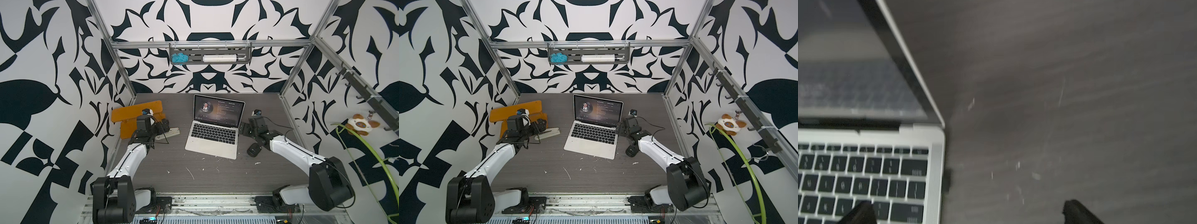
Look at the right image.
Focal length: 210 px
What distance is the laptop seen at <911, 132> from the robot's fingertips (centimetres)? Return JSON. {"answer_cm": 13.7}
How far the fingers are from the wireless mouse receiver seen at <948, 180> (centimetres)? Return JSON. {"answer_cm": 11.4}
